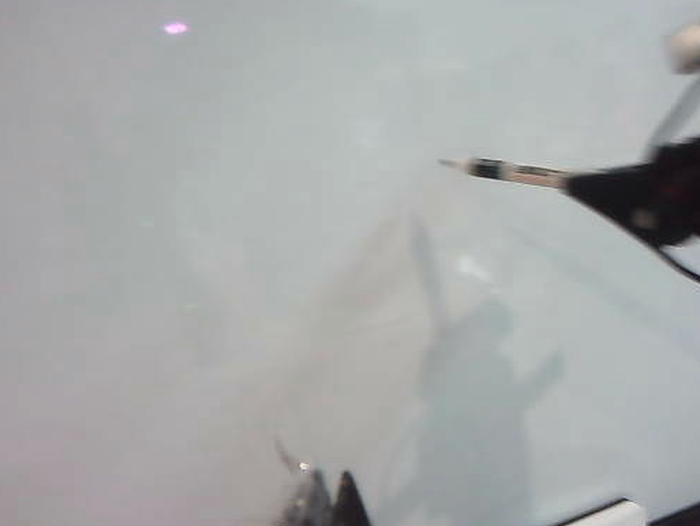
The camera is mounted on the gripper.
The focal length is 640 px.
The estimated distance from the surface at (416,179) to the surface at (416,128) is 0.04 m.
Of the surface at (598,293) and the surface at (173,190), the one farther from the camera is the surface at (598,293).
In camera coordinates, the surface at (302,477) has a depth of 0.58 m.
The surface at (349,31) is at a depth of 0.50 m.
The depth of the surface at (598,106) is 0.57 m.
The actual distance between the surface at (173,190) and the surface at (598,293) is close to 0.40 m.
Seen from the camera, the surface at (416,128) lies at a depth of 0.53 m.
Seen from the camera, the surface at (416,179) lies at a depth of 0.54 m.
